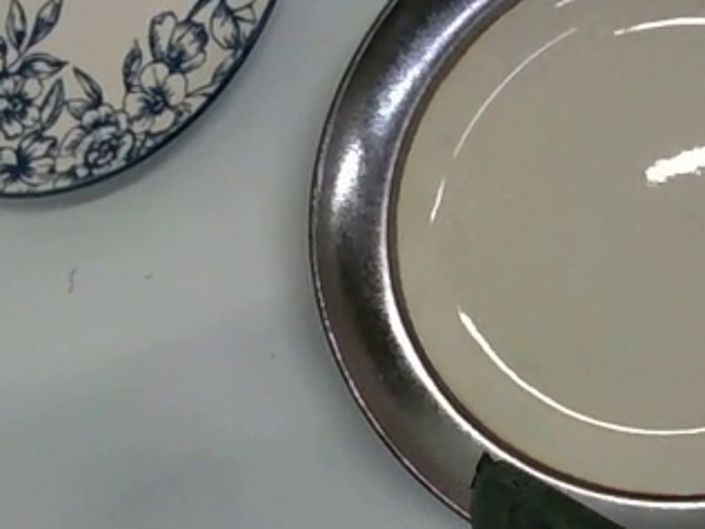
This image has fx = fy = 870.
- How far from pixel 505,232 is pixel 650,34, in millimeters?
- 76mm.
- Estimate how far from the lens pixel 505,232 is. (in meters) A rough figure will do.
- 0.31m.
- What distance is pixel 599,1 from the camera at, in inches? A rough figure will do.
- 12in.
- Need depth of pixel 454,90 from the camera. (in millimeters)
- 309mm.
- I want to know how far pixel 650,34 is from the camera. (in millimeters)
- 300mm.
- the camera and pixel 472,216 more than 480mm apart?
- No.
